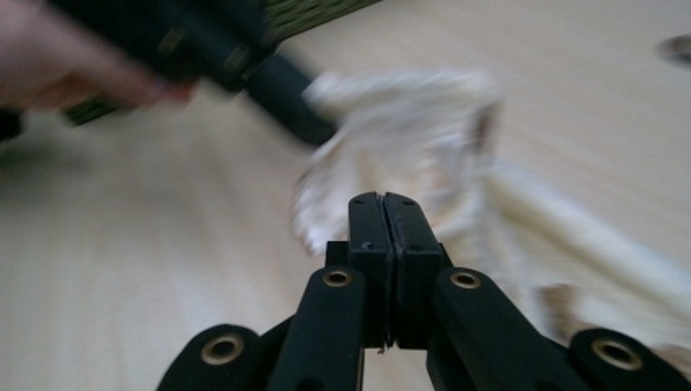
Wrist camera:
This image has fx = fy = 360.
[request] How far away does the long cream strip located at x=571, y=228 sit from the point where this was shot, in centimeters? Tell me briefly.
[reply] Looks like 19.5 centimetres.
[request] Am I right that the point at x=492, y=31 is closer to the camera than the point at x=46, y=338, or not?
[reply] No.
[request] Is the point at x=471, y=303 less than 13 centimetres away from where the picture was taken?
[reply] Yes.
